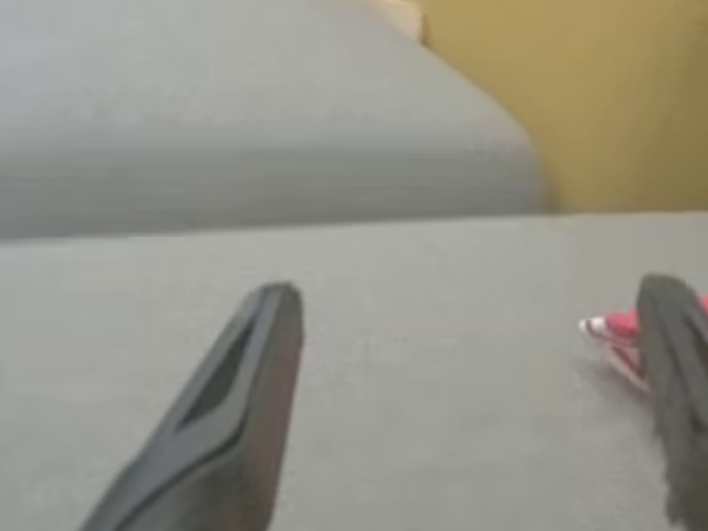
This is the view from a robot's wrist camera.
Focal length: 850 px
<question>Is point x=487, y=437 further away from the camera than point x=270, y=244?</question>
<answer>no</answer>
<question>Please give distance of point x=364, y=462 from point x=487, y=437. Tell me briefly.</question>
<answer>Straight-line distance, point x=364, y=462 to point x=487, y=437: 5.0 cm.</answer>
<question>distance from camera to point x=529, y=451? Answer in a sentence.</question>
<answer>The estimated depth of point x=529, y=451 from the camera is 30.4 cm.</answer>
